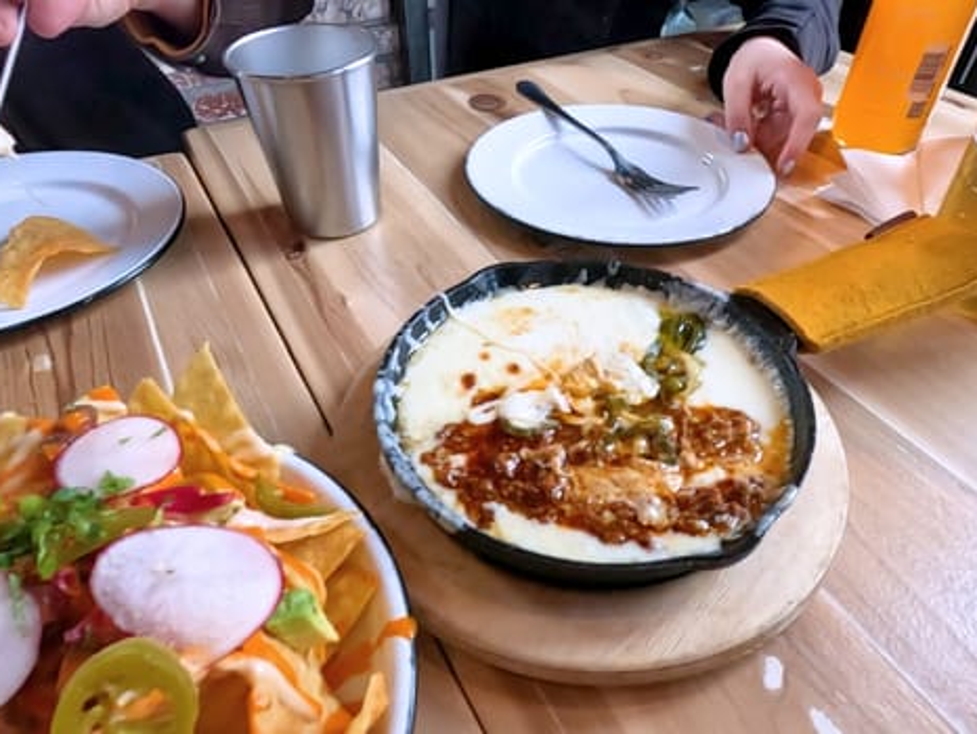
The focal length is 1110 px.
The length of the white plate at (588, 191) is what?
A. 17.9 cm B. 9.5 cm C. 33.6 cm
=> A
How far is it from the tin cup at (315, 120) over to the metal fork at (619, 162)?
A. 13.2 cm B. 18.9 cm C. 38.6 cm D. 27.0 cm
=> B
Checking: how far is the tin cup at (315, 120) from my camera right now?
A. 147.4 cm B. 54.8 cm C. 89.9 cm
=> B
